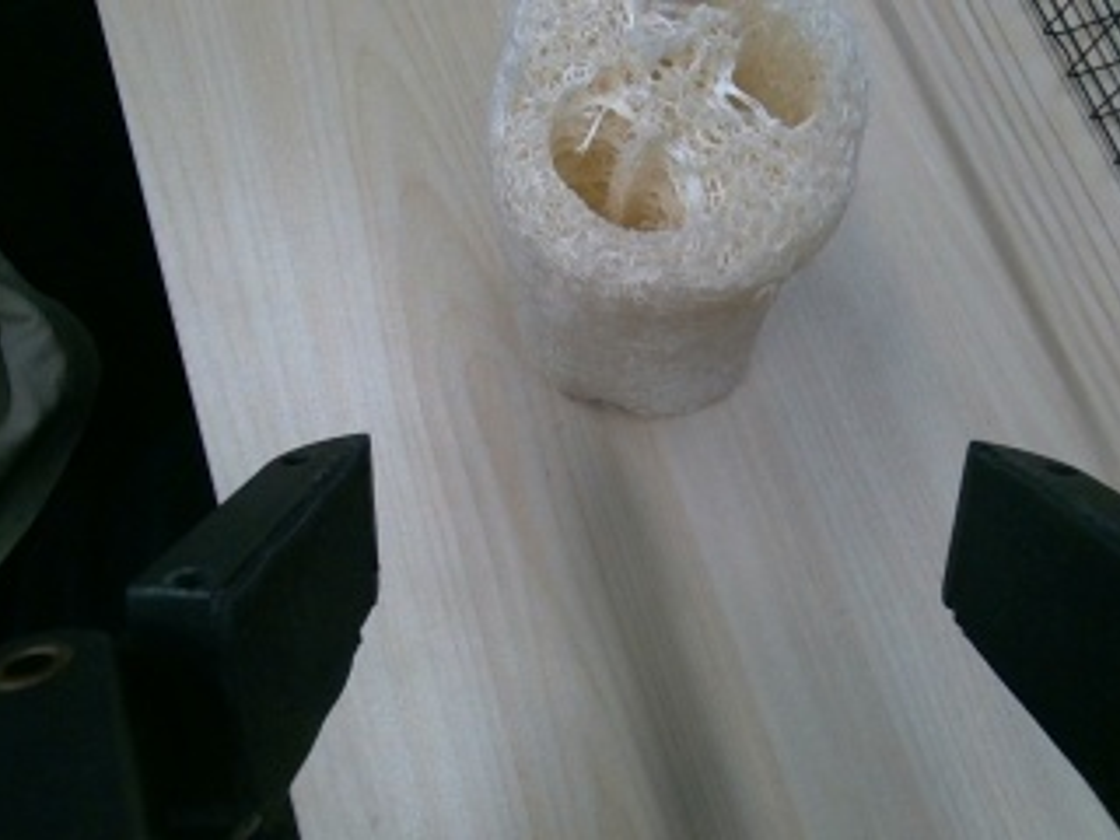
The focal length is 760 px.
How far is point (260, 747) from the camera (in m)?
0.068
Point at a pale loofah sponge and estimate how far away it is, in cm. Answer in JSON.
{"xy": [677, 113], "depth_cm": 11.7}
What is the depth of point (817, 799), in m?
0.169
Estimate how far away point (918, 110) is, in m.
0.201
